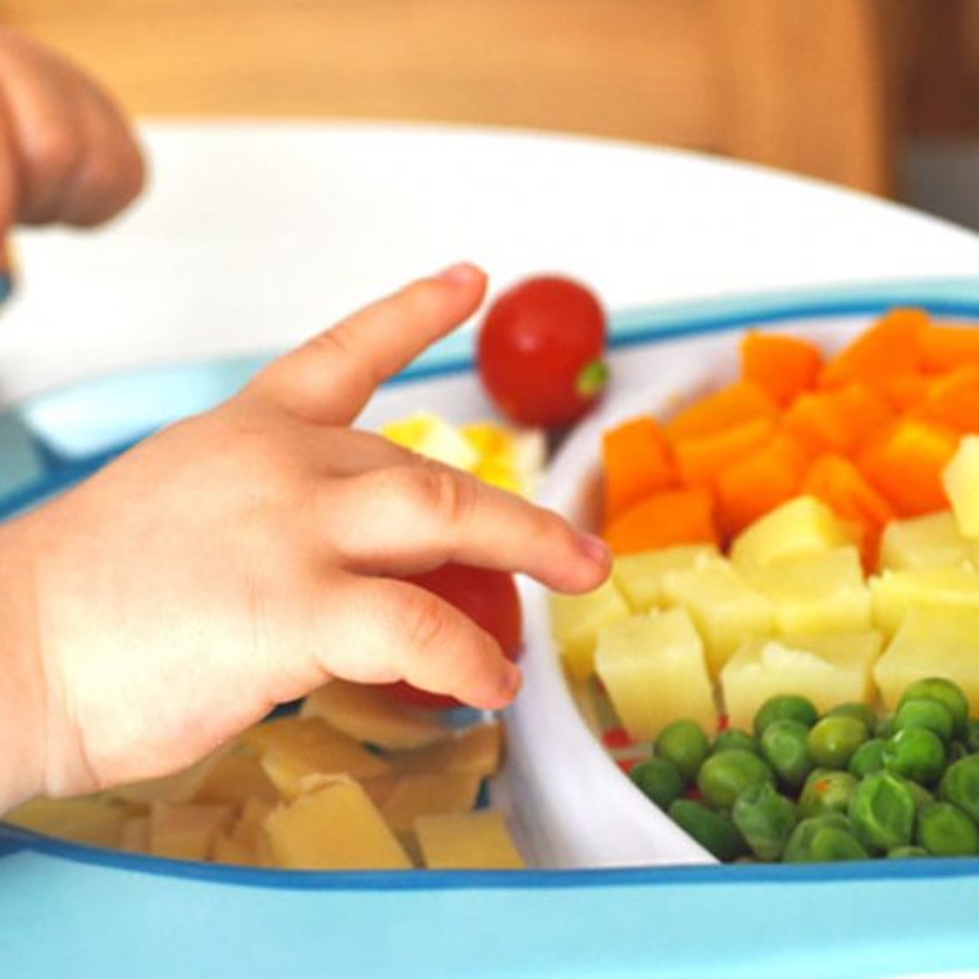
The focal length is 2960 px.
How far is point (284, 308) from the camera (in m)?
0.60
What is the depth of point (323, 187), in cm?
65.2
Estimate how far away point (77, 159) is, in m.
0.58
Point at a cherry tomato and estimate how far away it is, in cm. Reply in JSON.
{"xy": [542, 352], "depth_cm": 50.7}
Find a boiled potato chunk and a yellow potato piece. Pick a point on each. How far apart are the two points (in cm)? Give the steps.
Boiled potato chunk: pixel (966, 655), depth ≈ 43.0 cm
Yellow potato piece: pixel (373, 716), depth ≈ 44.2 cm
Offset across the image ≈ 8.7 cm
Depth offset = 44.2 − 43.0 = 1.2 cm
Total distance = √(offset across the image² + depth offset²) = √(8.7² + 1.2²) = 8.8 cm
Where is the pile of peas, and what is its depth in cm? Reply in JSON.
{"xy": [950, 766], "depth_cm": 40.2}
